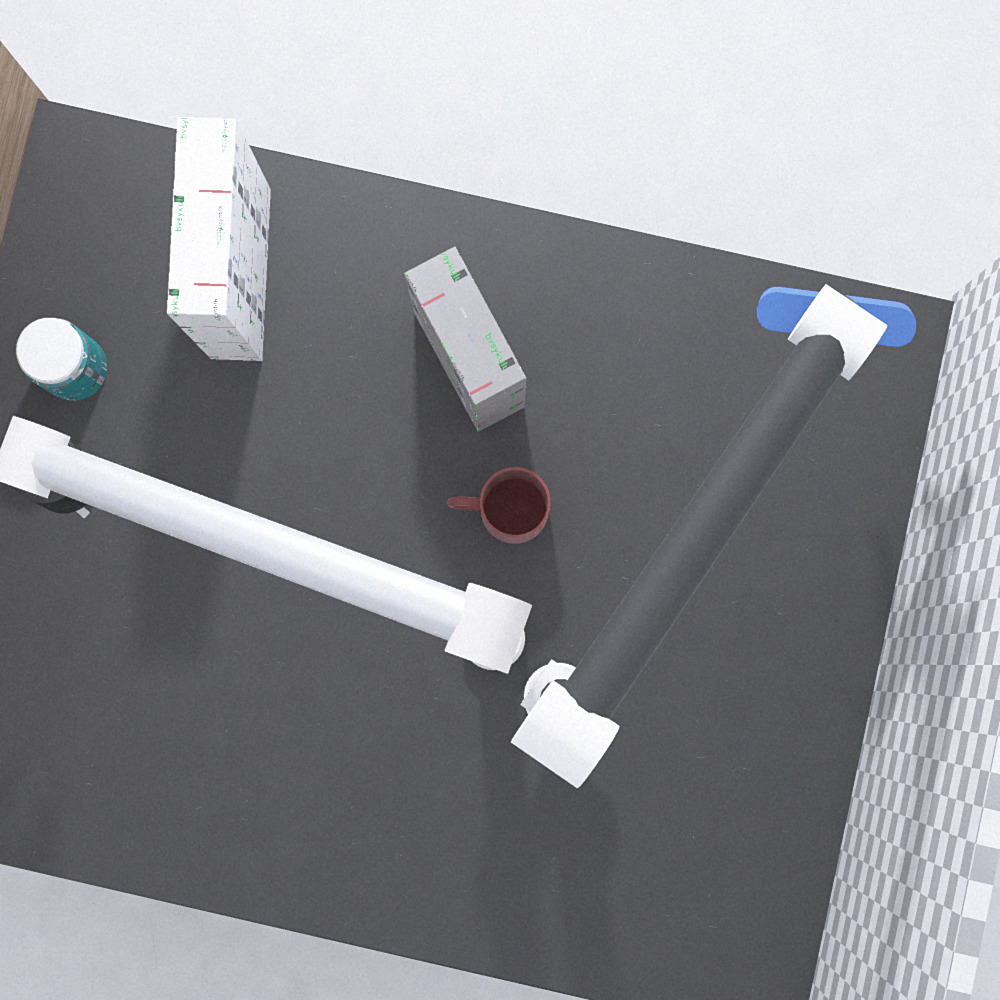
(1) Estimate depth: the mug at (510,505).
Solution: 7.0 feet
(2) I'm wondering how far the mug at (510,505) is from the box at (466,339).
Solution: 0.9 feet
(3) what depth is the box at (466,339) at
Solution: 6.3 feet
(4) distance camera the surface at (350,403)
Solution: 7.0 feet
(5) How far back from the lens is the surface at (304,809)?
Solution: 6.9 feet
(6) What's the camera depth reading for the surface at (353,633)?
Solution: 6.9 feet
